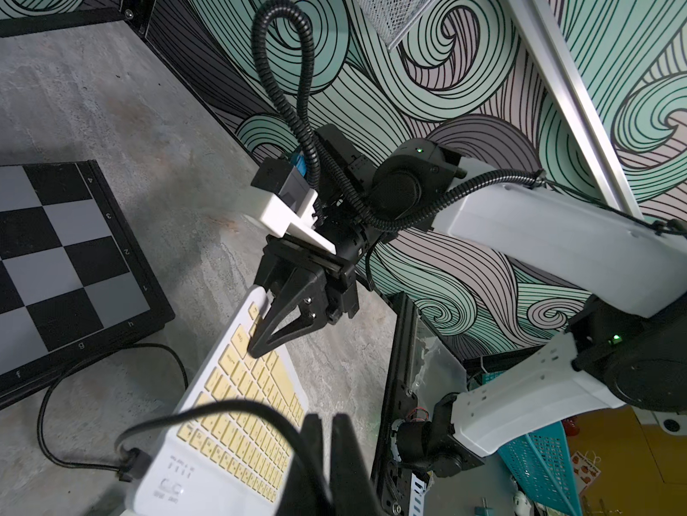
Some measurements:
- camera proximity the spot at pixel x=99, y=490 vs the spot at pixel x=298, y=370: spot at pixel x=99, y=490
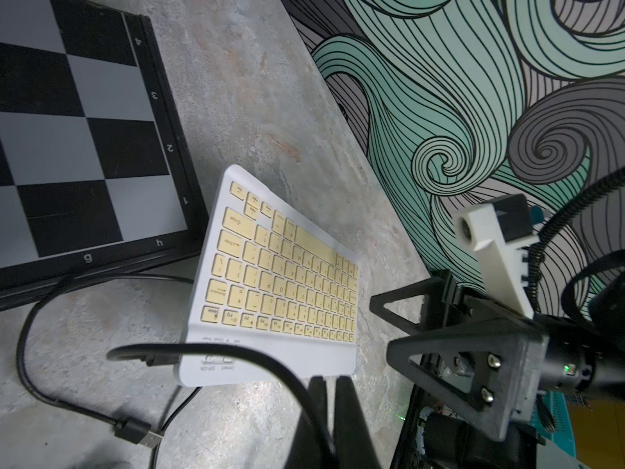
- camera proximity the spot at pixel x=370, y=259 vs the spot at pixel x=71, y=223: spot at pixel x=71, y=223
